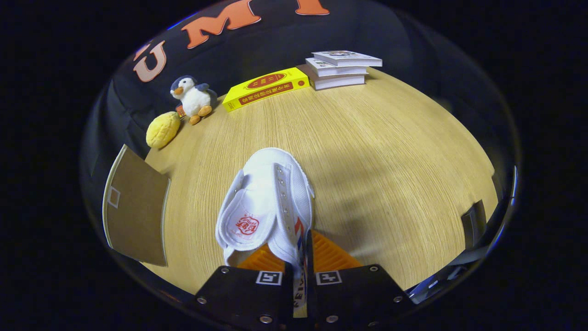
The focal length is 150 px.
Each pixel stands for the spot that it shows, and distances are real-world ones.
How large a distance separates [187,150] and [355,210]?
1.444 ft

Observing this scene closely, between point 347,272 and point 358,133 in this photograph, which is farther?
point 358,133

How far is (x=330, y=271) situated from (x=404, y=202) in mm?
149

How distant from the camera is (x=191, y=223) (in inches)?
8.22

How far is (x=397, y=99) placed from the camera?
0.279 metres

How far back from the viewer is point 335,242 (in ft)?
0.503

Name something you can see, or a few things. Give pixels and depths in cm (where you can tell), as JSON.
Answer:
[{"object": "yellow plush", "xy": [162, 130]}, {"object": "wooden table", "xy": [367, 151], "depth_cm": 21.3}, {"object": "penguin toy", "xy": [193, 98], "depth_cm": 37.0}, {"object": "brown cardboard panel", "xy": [135, 207]}, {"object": "white shoe", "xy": [268, 202]}, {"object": "yellow book", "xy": [266, 88], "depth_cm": 37.0}]

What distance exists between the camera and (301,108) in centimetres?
31.6

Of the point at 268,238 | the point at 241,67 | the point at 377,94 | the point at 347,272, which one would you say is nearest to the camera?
the point at 347,272

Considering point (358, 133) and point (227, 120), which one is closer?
point (358, 133)

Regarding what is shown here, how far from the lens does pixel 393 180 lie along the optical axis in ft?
0.581

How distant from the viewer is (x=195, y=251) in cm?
17.7

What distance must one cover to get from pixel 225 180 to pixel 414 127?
377mm

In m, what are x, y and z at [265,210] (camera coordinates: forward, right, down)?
(0.134, -0.031, 0.041)

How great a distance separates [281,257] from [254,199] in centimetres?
7.2

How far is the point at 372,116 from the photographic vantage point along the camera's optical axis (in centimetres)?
25.7

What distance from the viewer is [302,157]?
23.4cm

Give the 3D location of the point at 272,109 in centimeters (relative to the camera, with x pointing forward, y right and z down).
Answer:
(34.4, -6.5, -17.9)
